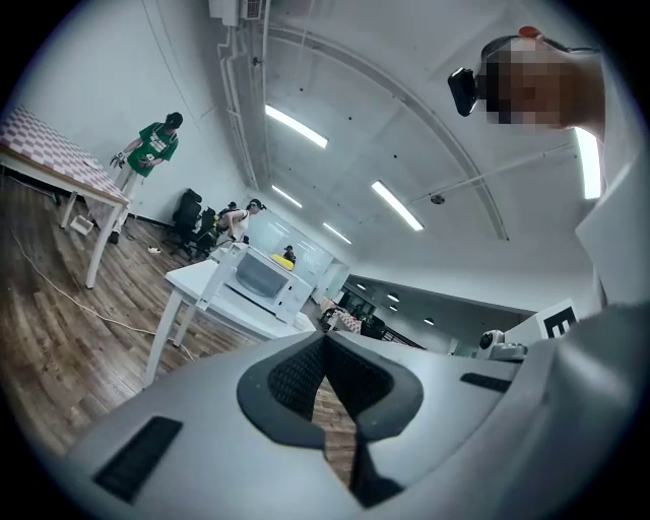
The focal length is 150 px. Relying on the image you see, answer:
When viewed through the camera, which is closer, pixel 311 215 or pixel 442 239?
pixel 442 239

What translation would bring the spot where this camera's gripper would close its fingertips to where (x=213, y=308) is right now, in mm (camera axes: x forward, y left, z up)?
(395, 431, -144)

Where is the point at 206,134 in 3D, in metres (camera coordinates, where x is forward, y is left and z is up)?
(2.214, 2.434, 2.570)

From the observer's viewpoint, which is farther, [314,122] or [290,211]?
[290,211]

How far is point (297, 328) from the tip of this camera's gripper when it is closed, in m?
0.836

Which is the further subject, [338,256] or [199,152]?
[338,256]

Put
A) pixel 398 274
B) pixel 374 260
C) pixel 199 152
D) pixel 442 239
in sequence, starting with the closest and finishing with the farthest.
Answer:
pixel 199 152, pixel 442 239, pixel 398 274, pixel 374 260

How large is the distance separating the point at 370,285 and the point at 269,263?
555.7 centimetres

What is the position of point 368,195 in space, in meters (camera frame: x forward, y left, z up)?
(3.934, -1.220, 1.693)

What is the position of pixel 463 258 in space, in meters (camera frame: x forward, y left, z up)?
(2.604, -2.985, -0.023)

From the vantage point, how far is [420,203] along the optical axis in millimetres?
2923

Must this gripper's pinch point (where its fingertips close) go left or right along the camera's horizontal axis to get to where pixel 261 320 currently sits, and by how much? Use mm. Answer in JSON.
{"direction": "left", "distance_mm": 298}

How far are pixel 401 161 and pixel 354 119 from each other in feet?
3.788

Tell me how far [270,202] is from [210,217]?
2992 millimetres

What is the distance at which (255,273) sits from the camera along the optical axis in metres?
1.003

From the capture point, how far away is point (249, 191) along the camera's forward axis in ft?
18.335

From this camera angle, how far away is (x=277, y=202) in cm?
577.0

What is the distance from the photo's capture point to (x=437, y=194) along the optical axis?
175.5cm

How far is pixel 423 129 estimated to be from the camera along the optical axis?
166.3cm

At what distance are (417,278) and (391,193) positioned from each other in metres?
2.365

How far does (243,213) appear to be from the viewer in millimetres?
2076

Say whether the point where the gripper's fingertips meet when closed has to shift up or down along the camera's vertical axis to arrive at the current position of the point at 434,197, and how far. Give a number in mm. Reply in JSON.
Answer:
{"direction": "up", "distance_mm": 889}

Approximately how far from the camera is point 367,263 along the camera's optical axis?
5.469 metres

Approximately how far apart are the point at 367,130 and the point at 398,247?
336.7cm

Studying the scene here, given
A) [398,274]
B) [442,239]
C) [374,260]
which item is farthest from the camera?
[374,260]

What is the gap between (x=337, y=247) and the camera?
5961mm

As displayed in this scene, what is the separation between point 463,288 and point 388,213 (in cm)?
265.7
